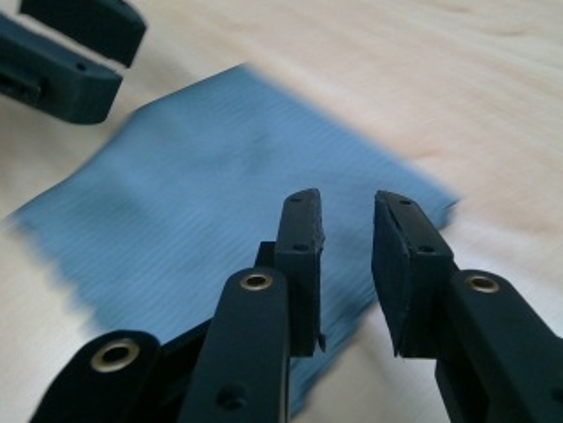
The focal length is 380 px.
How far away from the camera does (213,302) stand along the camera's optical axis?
13.5 centimetres

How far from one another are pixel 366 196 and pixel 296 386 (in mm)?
72

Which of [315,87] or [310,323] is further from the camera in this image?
[315,87]

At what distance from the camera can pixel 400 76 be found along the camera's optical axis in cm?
18.3

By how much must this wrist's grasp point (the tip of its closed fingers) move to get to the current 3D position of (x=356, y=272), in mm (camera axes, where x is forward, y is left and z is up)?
(19, -7, -14)

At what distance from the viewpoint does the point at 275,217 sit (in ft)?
0.480

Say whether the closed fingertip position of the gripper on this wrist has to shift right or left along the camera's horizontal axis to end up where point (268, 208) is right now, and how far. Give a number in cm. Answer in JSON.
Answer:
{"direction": "left", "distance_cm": 2.4}

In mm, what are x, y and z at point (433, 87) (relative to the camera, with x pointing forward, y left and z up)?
(176, -73, 59)

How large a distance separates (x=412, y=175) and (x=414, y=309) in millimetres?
91

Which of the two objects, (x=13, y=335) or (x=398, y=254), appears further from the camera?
(x=13, y=335)

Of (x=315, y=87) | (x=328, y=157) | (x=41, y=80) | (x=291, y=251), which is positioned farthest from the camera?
(x=315, y=87)

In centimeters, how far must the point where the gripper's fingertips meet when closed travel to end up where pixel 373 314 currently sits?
3.3

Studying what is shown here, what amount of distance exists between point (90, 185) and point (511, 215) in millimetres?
171

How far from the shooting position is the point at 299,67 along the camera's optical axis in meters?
0.195

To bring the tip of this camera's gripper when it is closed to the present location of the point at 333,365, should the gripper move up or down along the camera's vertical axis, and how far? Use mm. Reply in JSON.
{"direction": "down", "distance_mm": 42}

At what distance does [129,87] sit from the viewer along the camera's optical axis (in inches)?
7.92

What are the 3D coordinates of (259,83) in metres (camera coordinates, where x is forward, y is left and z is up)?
(0.179, 0.010, 0.059)

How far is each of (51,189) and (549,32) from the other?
0.831 feet

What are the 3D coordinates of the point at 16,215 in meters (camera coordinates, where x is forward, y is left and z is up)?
(0.166, 0.108, -0.002)

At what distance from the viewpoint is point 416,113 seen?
0.169 metres

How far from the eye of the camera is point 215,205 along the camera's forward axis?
0.153 metres

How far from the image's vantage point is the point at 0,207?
6.69 inches

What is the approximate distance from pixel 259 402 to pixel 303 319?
0.091 ft

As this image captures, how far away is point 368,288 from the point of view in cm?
12.8

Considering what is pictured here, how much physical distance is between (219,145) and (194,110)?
0.079 ft

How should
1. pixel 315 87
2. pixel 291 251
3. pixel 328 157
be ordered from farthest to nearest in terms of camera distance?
pixel 315 87 > pixel 328 157 > pixel 291 251

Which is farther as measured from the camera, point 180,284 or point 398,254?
point 180,284
